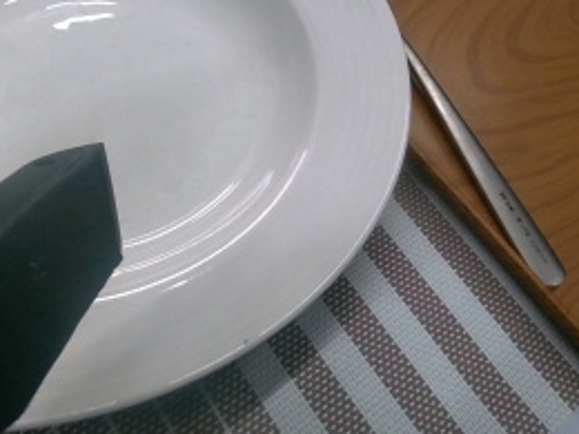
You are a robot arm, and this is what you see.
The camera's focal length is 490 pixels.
From the camera's viewpoint, the farther of the striped placemat near (413, 372) and the silver fork near (479, 159) is the silver fork.
Looking at the surface at (194, 419) and the white plate near (134, 83), the one further back is the white plate near (134, 83).
Between the surface at (94, 3) and the surface at (259, 192), the greater distance from the camera belongs to the surface at (94, 3).
